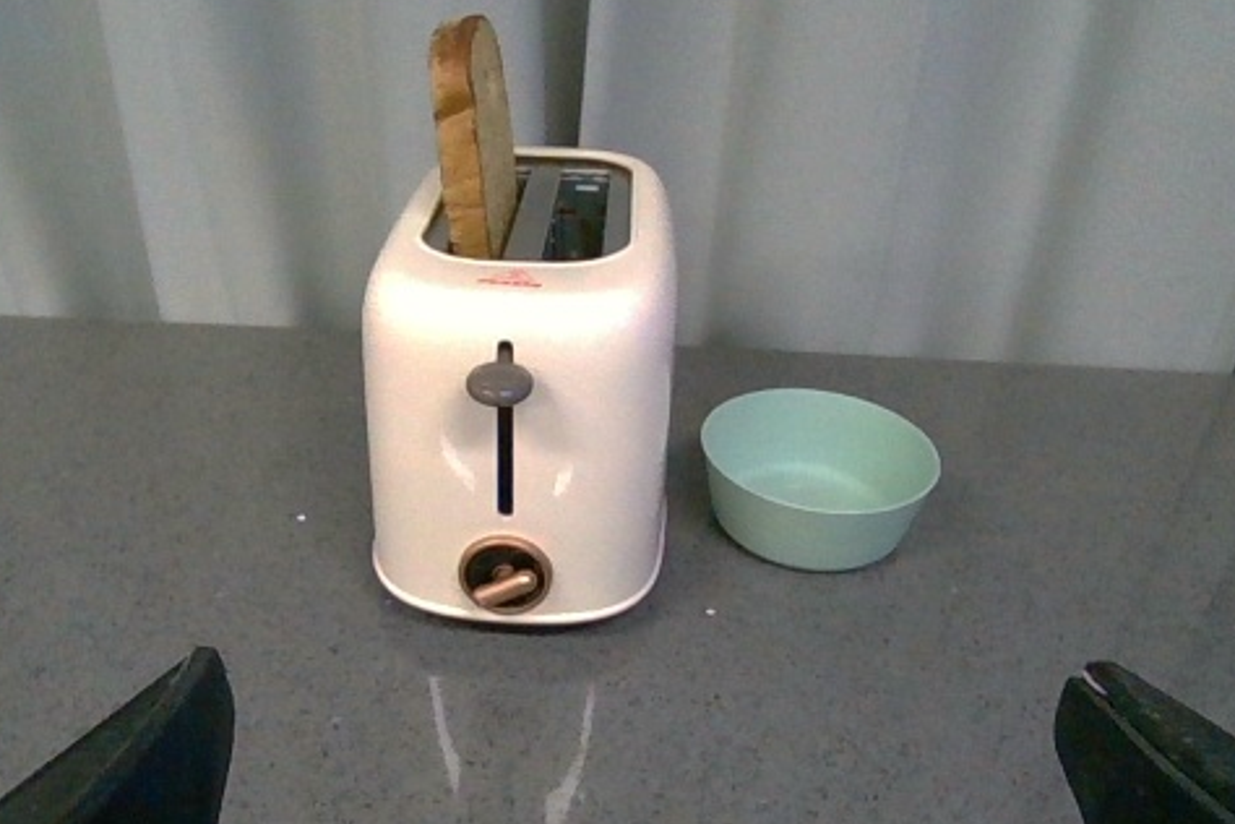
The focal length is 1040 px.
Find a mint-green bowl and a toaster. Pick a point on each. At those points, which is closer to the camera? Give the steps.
Mint-green bowl: pixel (819, 478), depth ≈ 58.4 cm
Toaster: pixel (519, 368), depth ≈ 37.9 cm
Compare the depths: 37.9 < 58.4
Closer: toaster
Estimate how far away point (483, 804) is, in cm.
39.1
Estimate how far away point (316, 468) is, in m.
0.59
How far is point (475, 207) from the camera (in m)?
0.44
